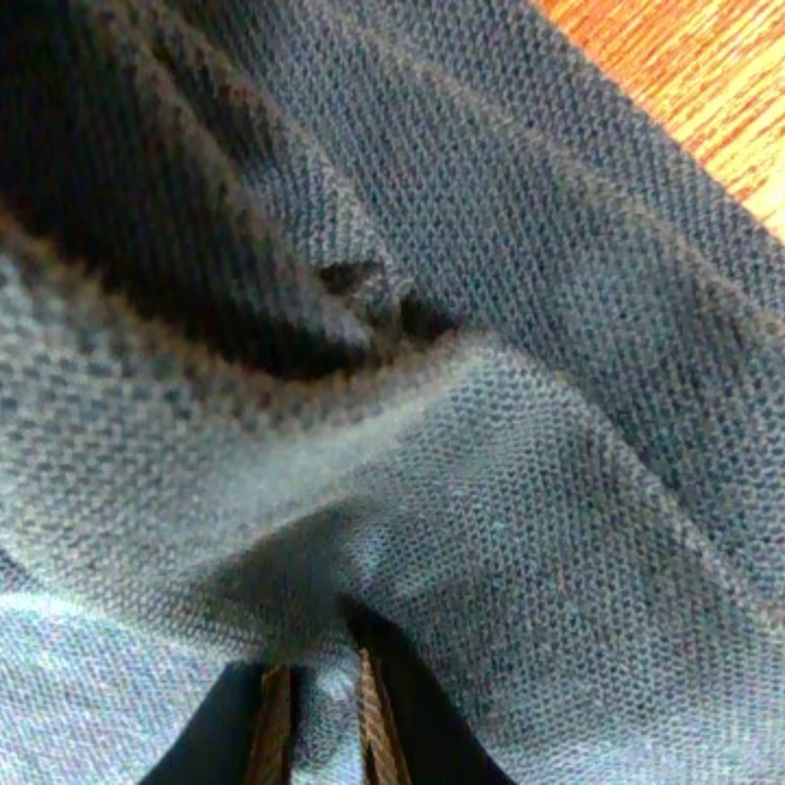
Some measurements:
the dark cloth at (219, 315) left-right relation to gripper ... Left
